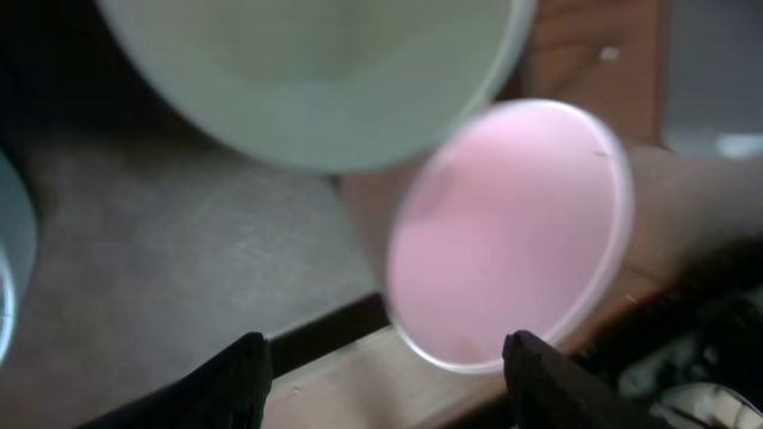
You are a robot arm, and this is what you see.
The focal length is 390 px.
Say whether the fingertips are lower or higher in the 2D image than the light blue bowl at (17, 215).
Lower
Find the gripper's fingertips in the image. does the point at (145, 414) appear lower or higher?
Lower
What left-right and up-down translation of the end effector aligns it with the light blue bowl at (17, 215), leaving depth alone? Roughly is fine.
Left 11cm, then up 2cm
